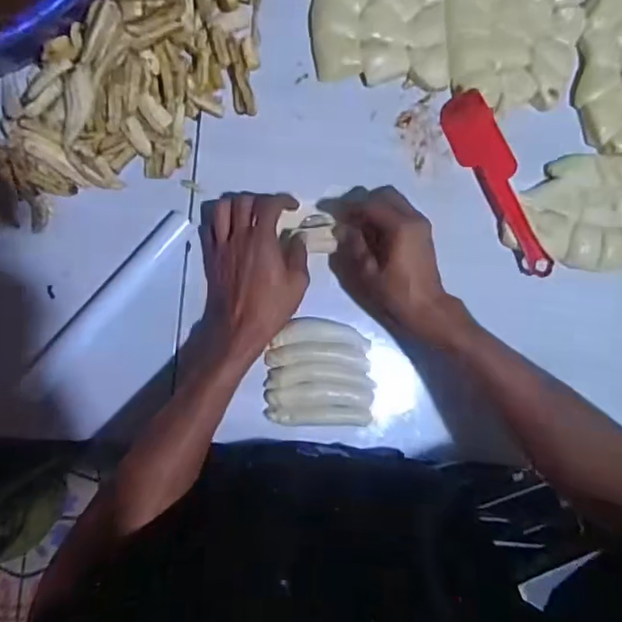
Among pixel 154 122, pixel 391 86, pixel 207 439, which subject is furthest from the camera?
pixel 391 86

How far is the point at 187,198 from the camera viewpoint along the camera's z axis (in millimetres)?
535

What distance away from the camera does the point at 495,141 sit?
0.559 metres

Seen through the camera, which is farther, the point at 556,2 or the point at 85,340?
the point at 556,2

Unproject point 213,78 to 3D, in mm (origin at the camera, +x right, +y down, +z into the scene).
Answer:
(-93, -221, 525)

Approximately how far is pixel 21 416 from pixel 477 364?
420 millimetres

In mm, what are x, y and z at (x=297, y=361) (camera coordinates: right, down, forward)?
(-13, 48, 531)

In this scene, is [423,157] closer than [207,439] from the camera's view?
No

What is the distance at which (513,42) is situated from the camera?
0.559 m

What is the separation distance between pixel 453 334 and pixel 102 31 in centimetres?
40.2

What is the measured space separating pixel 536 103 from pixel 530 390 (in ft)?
1.042

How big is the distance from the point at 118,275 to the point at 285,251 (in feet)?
0.536

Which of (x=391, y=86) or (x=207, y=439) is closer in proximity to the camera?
(x=207, y=439)

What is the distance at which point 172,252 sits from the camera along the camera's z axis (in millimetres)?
531

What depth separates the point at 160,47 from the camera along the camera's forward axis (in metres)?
0.506

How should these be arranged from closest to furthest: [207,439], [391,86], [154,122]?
1. [207,439]
2. [154,122]
3. [391,86]

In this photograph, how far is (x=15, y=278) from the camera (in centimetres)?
51.2

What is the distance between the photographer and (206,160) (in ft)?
1.770

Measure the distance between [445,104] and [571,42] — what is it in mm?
152

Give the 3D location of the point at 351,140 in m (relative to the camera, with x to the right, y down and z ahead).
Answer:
(0.040, -0.172, 0.555)

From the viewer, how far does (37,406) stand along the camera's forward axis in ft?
1.693

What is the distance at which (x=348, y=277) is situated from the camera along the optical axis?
1.745 feet

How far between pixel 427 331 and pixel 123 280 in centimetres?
29.1
